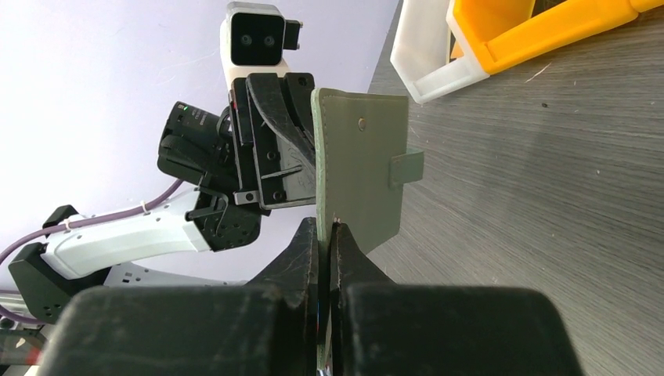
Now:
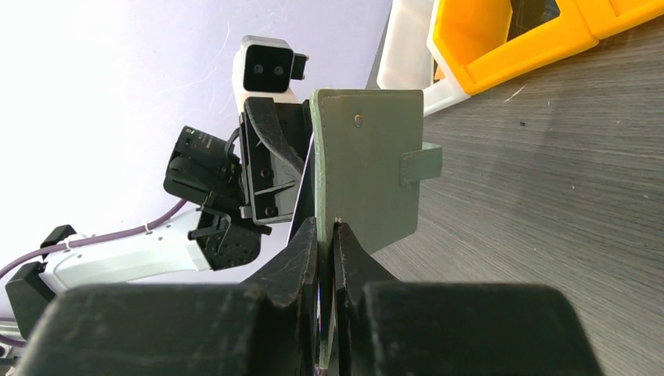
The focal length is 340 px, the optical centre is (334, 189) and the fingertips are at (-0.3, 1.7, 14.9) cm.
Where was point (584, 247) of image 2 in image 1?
[607, 234]
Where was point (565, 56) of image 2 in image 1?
[597, 31]
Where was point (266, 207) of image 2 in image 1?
[274, 192]
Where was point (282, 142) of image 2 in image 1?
[287, 122]
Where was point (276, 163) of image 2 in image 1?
[281, 145]
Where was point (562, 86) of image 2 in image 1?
[591, 65]
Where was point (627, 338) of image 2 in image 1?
[650, 328]
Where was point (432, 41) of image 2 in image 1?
[452, 16]
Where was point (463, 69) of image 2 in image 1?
[484, 46]
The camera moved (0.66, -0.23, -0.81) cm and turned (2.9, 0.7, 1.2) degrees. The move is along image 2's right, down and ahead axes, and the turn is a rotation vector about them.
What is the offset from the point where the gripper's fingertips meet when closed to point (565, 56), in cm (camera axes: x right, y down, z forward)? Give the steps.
Same point in image 1: (597, 31)
Lens distortion: small
Corrected for the turn = (597, 31) rotated by (-2.9, -0.7, -1.2) degrees = (582, 48)
Shift in x = 582 - 565 = 17 px
Pixels from centre = 582 - 334 = 248 px
Depth = (focal length · move right - pixels from centre · move ahead) / shift = (340 · 0.66 - 248 · (-0.81)) / 17 = (224.4 - (-200.88)) / 17 = 425.28 / 17 = 25.0 cm
Right of the camera ≈ 17.3 cm
Down from the camera ≈ -9.9 cm
From the fingertips = (right, down, depth) - fingertips = (17.3, -9.9, 25.0) - (-0.3, 1.7, 14.9) = (17.6, -11.6, 10.1) cm
Between the fingers? no
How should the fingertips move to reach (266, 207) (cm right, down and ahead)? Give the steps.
Same point in image 1: (274, 192)
Lens distortion: small
Corrected for the turn = (274, 192) rotated by (-2.9, -0.7, -1.2) degrees = (270, 211)
Shift in x = 270 - 266 = 4 px, too small to triangulate
Depth by eye ≈ 25.9 cm
Right of the camera = (x - centre x) · depth / focal length = (266 - 334) · 25.9 / 340 = -5.2 cm
Down from the camera = (y - centre y) · depth / focal length = (207 - 189) · 25.9 / 340 = 1.4 cm
From the fingertips = (right, down, depth) - fingertips = (-5.2, 1.4, 25.9) - (-0.3, 1.7, 14.9) = (-4.9, -0.3, 11.0) cm
Between the fingers? no
